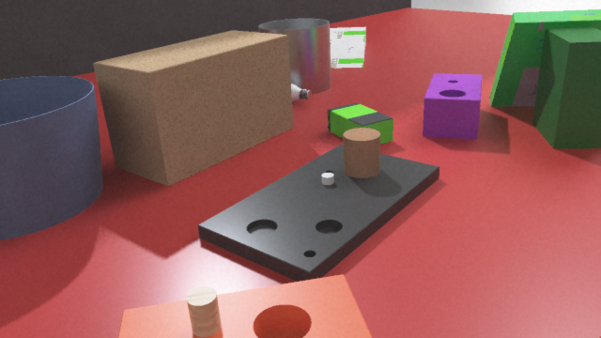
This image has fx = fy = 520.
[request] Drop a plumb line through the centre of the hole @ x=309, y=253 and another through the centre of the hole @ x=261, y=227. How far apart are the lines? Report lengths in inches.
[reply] 2 in.
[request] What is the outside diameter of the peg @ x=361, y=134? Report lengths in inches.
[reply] 1 in.
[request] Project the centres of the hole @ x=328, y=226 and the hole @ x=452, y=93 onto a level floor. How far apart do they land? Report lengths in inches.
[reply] 9 in.
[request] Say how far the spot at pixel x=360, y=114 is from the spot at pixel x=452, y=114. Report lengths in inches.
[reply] 3 in.
